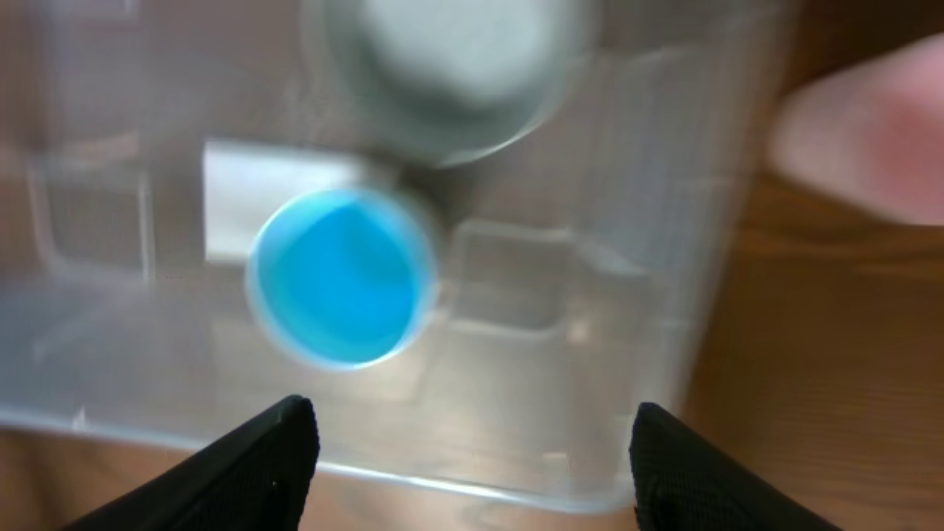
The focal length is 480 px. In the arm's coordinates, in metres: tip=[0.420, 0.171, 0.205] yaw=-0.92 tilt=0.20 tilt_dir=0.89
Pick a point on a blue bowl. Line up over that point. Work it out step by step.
Blue bowl: pixel (342, 263)
Spot straight below the gripper: (486, 240)
Gap right in the image ≈ -0.067 m
Gap up in the image ≈ 0.002 m
Image right, in the arm's axes = (cos(yaw), sin(yaw)) = (cos(-0.92), sin(-0.92)) = (0.606, -0.796)
Image up, in the arm's axes = (-sin(yaw), cos(yaw)) = (0.796, 0.606)
Move = gap right × image right + gap up × image up = -0.067 × (0.606, -0.796) + 0.002 × (0.796, 0.606) = (-0.039, 0.055) m
Goal = tip + move = (0.420, 0.171) + (-0.039, 0.055) = (0.381, 0.226) m
Length of the move = √((-0.039)² + 0.055²) = 0.067 m
Lined up to begin with (within 0.02 m)? 0.067 ≥ 0.02, so no
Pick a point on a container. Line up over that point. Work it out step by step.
Container: pixel (587, 213)
Spot straight below the gripper: (486, 240)
Gap right in the image ≈ 0.062 m
Gap up in the image ≈ 0.018 m
Image right, in the arm's axes = (cos(yaw), sin(yaw)) = (cos(-0.92), sin(-0.92)) = (0.606, -0.796)
Image up, in the arm's axes = (-sin(yaw), cos(yaw)) = (0.796, 0.606)
Move = gap right × image right + gap up × image up = 0.062 × (0.606, -0.796) + 0.018 × (0.796, 0.606) = (0.052, -0.038) m
Goal = tip + move = (0.420, 0.171) + (0.052, -0.038) = (0.472, 0.133) m
Length of the move = √(0.052² + (-0.038)²) = 0.064 m
Lined up to begin with (within 0.02 m)? 0.064 ≥ 0.02, so no
